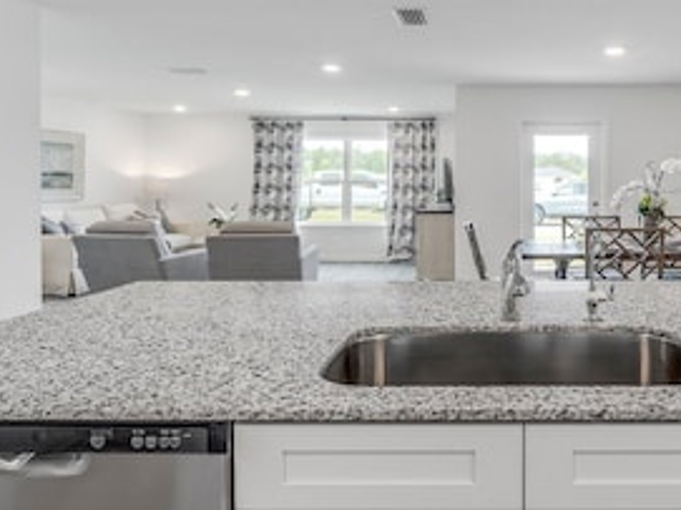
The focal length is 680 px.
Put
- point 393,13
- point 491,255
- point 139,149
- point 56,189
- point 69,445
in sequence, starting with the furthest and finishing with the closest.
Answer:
1. point 139,149
2. point 56,189
3. point 491,255
4. point 393,13
5. point 69,445

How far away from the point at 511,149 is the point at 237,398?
19.6 ft

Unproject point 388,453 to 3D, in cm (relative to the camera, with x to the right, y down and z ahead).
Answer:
(9, 33, 119)

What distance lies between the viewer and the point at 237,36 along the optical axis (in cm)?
486

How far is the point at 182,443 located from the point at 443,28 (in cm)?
362

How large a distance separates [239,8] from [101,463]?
3318 mm

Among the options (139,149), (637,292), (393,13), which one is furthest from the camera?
(139,149)

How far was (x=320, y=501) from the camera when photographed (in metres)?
1.22

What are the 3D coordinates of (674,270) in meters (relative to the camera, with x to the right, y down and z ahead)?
(2.42, 0.12, 4.60)

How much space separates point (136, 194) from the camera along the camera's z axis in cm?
1065

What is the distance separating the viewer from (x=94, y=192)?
9.62 m

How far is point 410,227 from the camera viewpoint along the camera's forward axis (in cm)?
1006

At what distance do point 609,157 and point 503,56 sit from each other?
2113 millimetres

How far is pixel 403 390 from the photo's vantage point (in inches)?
49.9

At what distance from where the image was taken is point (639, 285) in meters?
2.23

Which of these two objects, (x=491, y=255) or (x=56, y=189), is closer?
(x=491, y=255)

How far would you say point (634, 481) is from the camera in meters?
1.10

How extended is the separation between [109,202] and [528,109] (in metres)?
5.92

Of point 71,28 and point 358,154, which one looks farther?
point 358,154

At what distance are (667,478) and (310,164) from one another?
959 centimetres

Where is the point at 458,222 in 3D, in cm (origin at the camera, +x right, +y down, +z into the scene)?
(127, -35, 712)

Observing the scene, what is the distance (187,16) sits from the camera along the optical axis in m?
4.35

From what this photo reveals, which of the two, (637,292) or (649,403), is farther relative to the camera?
(637,292)
